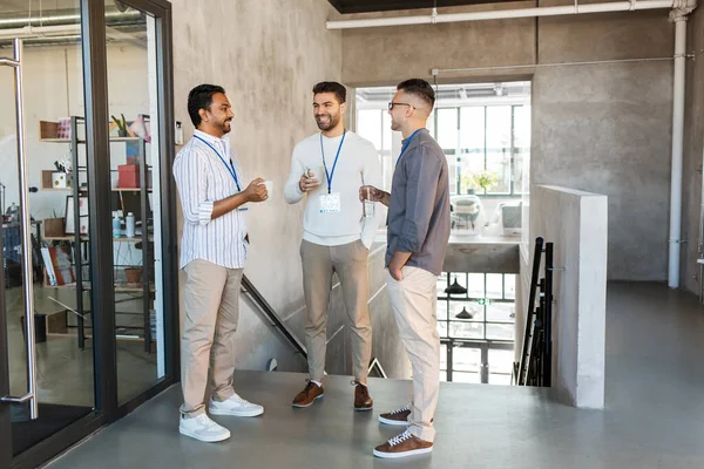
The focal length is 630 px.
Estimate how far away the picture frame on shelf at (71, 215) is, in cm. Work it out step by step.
Opposite edges: (71, 196), (71, 234)
Real size ≈ 18.9 cm
Size in the image = 234 − 196 = 38 px
Depth = focal length × real size ÷ size in the image = 630 × 18.9 ÷ 38 = 313.3 cm
